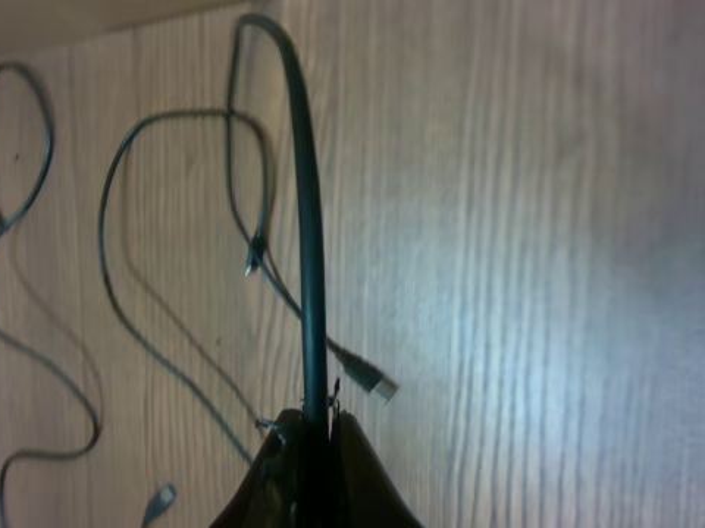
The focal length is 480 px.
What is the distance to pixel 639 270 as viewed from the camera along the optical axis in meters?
0.27

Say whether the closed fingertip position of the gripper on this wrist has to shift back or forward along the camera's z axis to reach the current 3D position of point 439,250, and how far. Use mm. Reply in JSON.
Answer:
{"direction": "forward", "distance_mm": 218}

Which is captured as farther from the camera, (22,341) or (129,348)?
(22,341)

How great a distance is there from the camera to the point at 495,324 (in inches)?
11.96

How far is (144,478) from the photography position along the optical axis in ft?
1.46

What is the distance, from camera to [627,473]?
28.2 cm

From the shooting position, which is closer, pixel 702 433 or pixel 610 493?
pixel 702 433

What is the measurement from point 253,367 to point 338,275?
11.0 cm

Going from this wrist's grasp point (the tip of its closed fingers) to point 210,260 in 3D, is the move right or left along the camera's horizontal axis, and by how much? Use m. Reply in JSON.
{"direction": "left", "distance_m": 0.112}

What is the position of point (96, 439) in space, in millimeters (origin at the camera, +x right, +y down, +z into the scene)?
(-260, 178, 468)

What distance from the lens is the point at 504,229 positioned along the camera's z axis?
0.29 m

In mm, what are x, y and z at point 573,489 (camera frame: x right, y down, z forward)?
(134, 137, 295)

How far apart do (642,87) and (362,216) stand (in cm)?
17.6

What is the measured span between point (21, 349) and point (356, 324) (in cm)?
40.7

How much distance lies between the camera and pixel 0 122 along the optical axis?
484 millimetres

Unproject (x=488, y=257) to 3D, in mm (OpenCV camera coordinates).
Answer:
(84, -4, 301)

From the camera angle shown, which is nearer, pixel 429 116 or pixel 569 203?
pixel 569 203

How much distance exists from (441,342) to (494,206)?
3.72 inches

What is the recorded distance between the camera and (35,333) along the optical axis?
0.49 m

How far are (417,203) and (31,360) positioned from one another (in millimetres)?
458

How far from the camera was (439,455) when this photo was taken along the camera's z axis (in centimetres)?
32.5

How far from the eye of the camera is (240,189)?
37.1 cm

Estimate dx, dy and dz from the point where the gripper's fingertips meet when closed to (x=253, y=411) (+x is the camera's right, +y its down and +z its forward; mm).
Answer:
(-76, 86, 291)

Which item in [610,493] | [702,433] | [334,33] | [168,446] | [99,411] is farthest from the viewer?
[99,411]

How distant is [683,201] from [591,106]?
0.231 ft

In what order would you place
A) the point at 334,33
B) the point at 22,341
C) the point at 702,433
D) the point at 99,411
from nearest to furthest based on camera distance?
1. the point at 702,433
2. the point at 334,33
3. the point at 99,411
4. the point at 22,341

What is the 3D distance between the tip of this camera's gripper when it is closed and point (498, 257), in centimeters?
22.8
